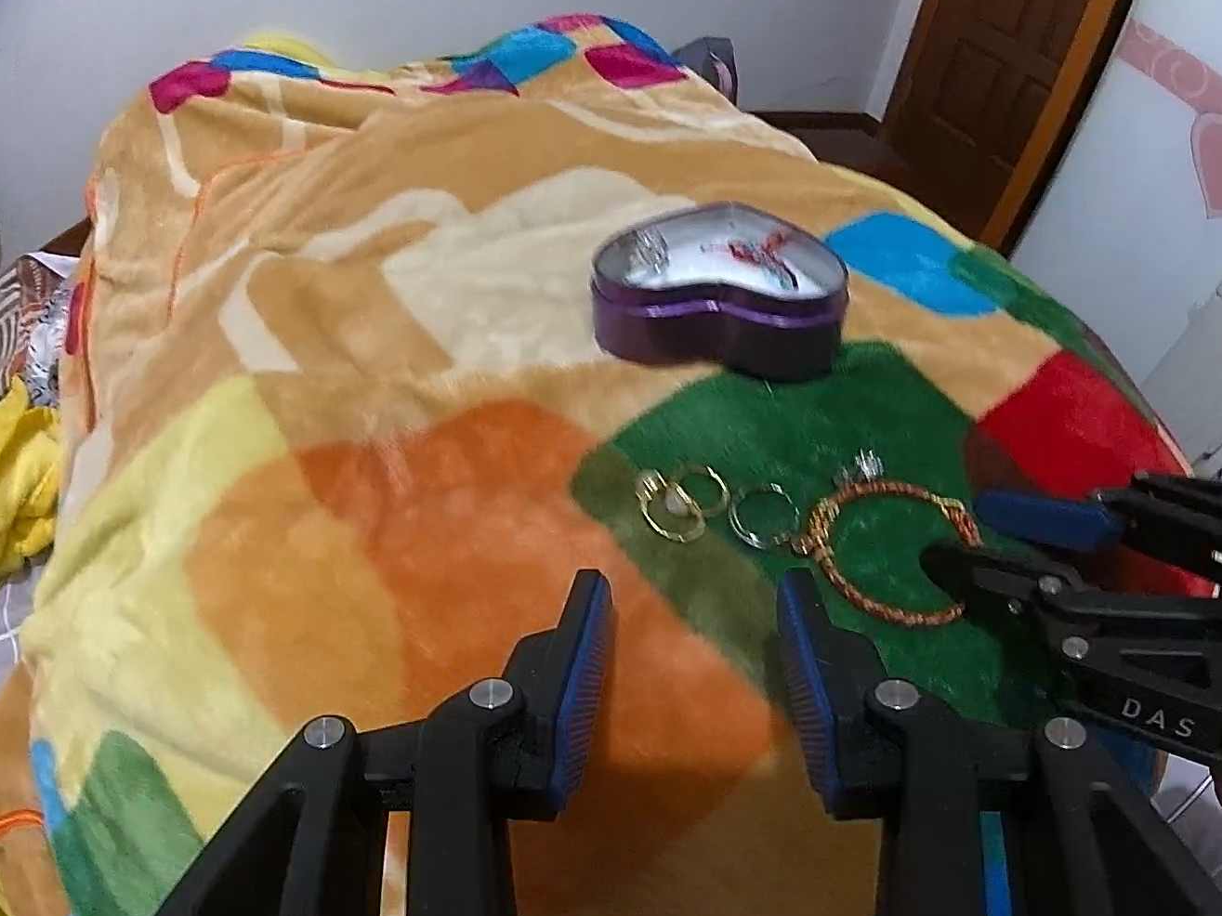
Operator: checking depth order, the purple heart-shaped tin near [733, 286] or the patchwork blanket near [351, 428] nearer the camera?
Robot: patchwork blanket
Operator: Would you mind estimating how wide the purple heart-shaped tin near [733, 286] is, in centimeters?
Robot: 9.8
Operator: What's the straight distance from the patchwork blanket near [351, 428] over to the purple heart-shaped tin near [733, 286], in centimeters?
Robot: 14.1
